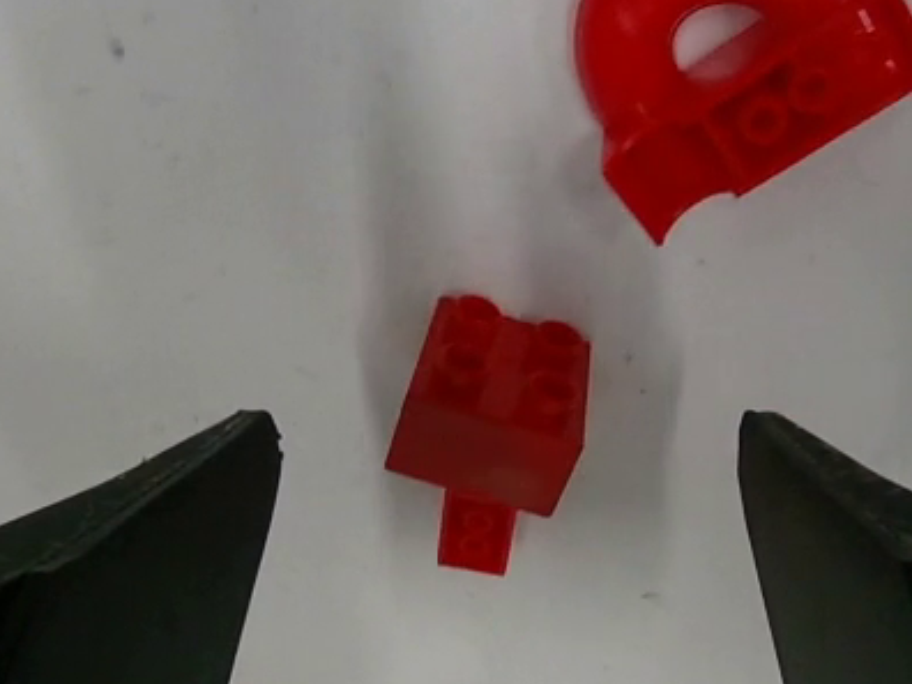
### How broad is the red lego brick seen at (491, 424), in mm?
30

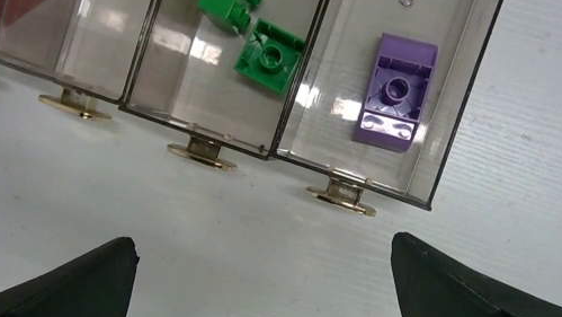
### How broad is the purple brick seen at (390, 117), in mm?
31

